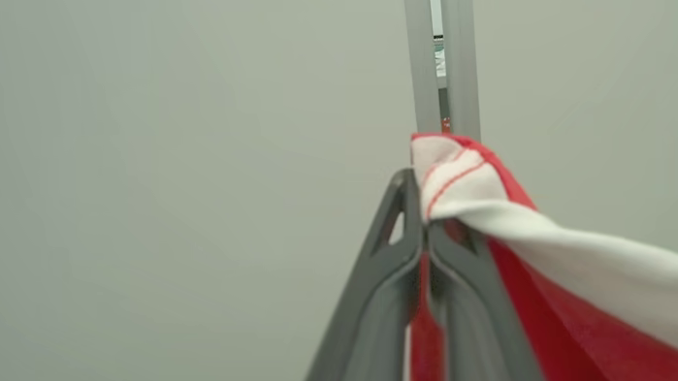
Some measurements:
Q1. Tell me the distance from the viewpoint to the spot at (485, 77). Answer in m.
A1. 0.557 meters

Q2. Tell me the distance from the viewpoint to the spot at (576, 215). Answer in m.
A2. 0.608 meters

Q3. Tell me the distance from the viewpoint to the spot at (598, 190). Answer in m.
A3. 0.604 meters

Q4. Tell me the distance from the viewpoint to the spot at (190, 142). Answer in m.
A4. 0.540 meters

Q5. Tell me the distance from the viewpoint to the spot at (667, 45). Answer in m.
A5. 0.568 meters

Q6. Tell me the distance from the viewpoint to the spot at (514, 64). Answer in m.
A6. 0.556 meters

